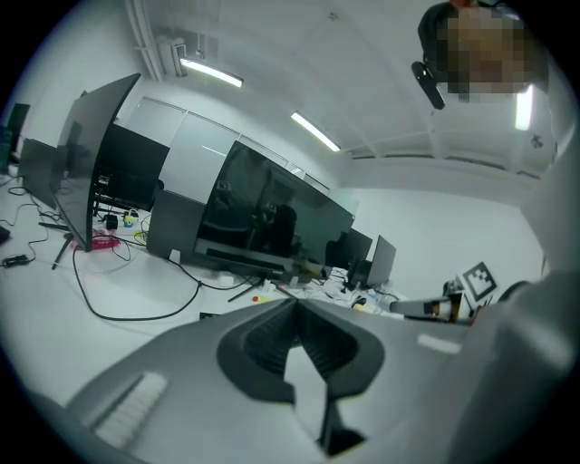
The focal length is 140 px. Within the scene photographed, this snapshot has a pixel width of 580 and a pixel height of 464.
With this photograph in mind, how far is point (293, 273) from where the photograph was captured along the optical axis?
0.567m

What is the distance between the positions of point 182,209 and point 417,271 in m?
2.999

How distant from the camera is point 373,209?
9.370 feet

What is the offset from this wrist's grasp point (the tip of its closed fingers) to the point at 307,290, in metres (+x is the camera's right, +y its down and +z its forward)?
(0.076, 0.274, 0.603)

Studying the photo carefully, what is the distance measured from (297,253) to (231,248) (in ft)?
0.847

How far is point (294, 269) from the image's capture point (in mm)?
567

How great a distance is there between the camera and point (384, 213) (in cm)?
263.0

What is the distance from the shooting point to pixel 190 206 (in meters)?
0.419

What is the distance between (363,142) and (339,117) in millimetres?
934

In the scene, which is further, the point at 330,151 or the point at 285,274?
the point at 330,151

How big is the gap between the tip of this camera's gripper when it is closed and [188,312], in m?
0.357

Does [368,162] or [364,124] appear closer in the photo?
[364,124]

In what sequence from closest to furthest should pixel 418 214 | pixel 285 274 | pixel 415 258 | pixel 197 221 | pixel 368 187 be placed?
pixel 197 221 < pixel 285 274 < pixel 415 258 < pixel 418 214 < pixel 368 187

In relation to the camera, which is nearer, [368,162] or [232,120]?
[232,120]

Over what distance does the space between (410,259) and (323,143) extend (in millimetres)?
3527

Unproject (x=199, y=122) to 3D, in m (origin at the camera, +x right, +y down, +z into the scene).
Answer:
(-1.850, -2.170, 1.988)

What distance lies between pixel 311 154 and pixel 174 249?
3.703m

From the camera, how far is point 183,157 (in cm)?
201.2

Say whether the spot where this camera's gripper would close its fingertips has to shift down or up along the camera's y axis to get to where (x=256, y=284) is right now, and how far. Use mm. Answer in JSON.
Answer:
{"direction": "down", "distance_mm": 169}

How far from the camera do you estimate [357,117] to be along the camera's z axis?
2.173 meters

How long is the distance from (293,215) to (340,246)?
1.099ft

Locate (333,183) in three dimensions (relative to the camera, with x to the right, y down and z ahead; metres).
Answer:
(1.205, -1.412, 3.835)

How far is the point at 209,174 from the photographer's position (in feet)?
7.658

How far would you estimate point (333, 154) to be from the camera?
143.26 inches

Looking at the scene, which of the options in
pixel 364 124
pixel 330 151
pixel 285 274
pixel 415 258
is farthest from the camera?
pixel 330 151

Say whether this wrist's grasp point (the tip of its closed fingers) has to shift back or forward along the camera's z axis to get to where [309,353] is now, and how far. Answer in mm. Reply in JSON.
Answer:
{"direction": "back", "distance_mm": 24}

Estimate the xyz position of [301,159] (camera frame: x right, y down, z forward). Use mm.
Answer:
(227, -1826, 3215)
